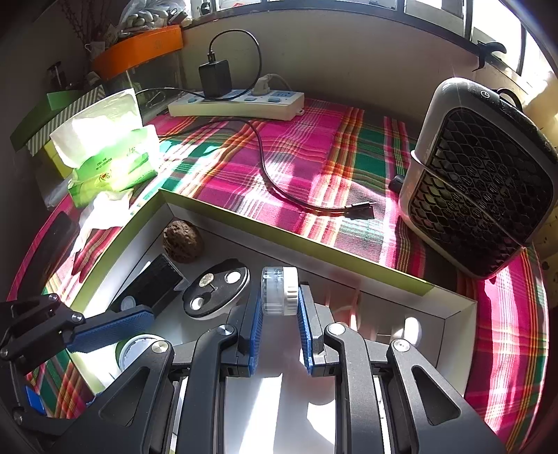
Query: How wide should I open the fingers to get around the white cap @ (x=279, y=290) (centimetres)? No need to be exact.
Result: The white cap @ (x=279, y=290) is approximately 2 centimetres in width.
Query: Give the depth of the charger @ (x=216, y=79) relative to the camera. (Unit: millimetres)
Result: The estimated depth of the charger @ (x=216, y=79) from the camera is 280 millimetres.
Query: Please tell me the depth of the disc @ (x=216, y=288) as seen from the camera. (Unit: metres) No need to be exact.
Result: The camera is separated from the disc @ (x=216, y=288) by 0.12 metres.
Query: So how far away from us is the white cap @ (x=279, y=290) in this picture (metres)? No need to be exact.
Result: Looking through the camera, the white cap @ (x=279, y=290) is about 0.10 metres away.
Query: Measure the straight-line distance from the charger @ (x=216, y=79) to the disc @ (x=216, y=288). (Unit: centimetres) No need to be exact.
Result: The real-world distance between the charger @ (x=216, y=79) and the disc @ (x=216, y=288) is approximately 34 centimetres.
